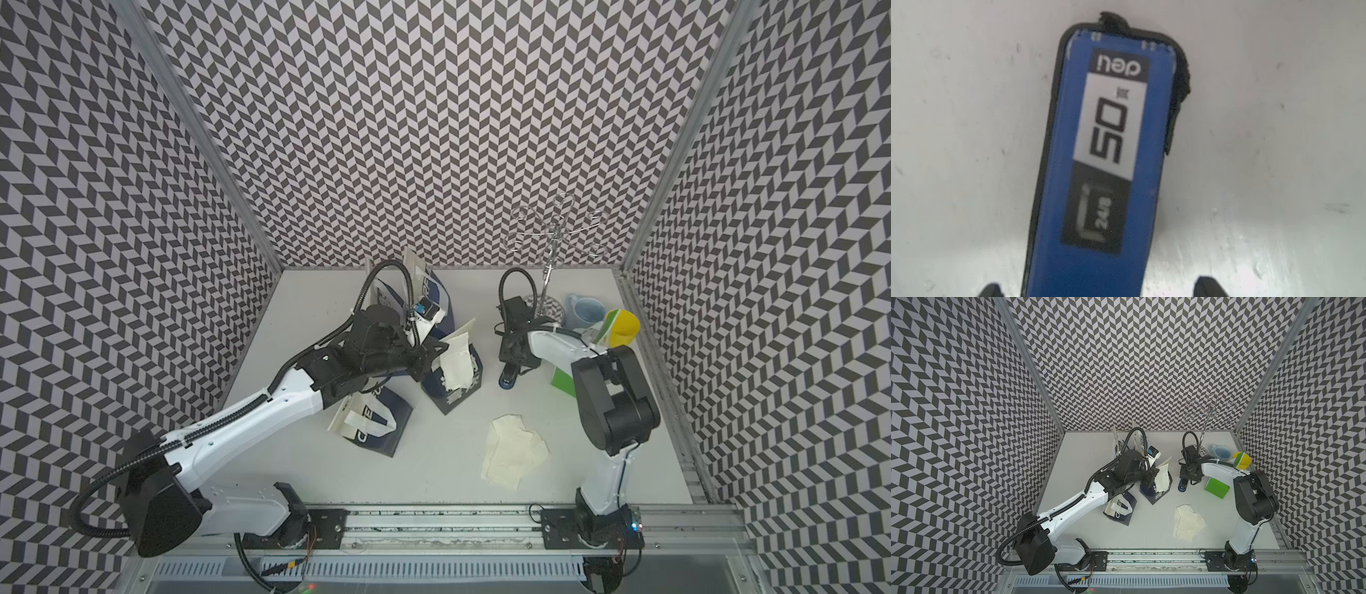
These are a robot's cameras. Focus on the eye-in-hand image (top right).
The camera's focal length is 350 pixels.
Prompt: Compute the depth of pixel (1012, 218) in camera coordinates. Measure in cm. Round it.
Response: 13 centimeters.

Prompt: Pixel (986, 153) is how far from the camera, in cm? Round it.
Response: 12 centimeters.

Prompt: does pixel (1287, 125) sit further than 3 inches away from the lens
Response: Yes.

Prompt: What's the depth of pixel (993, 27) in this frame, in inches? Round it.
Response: 4 inches.

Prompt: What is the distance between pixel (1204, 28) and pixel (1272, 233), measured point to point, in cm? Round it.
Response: 7 centimeters.

